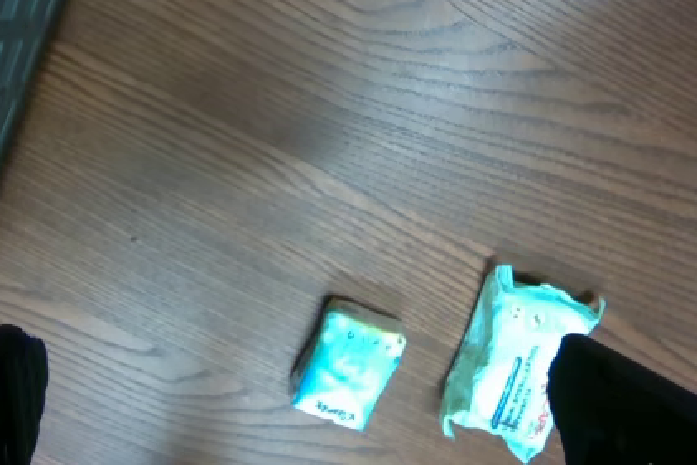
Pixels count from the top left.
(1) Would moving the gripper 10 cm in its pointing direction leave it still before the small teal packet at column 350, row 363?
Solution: yes
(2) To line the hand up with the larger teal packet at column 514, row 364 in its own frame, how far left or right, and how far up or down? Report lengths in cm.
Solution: right 14.1 cm and down 18.9 cm
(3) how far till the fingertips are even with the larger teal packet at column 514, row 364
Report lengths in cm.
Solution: roughly 17.9 cm
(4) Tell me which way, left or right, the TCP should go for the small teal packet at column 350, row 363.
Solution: right
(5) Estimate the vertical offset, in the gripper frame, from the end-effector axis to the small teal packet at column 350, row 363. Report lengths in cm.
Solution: down 18.7 cm
